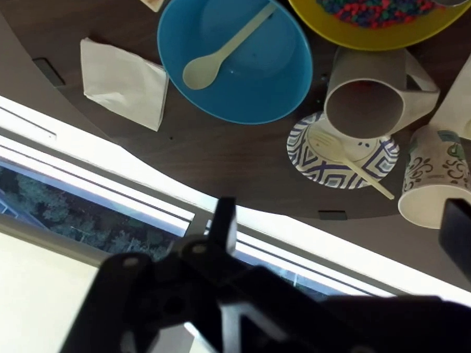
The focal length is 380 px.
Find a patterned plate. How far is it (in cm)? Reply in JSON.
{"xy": [372, 153], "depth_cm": 55.0}
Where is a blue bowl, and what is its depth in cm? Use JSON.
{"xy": [259, 88], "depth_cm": 49.1}
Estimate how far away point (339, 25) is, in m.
0.37
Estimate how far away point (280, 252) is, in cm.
118.7
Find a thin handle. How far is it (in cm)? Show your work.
Position in the image: (256, 21)
Edges: (221, 54), (274, 4)
Size in the image = √((274 - 221)² + (54 - 4)²) = 73 px
Physical size ≈ 8.1 cm
Distance = focal length × physical size / size in the image = 380 × 8.1 / 73 = 42.2 cm
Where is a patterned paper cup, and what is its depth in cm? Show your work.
Position in the image: (437, 178)
Edges: (402, 187), (467, 165)
Size in the image = √((467 - 402)² + (187 - 165)²) = 69 px
Physical size ≈ 7.7 cm
Distance = focal length × physical size / size in the image = 380 × 7.7 / 69 = 42.4 cm
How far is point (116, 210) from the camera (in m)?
1.18
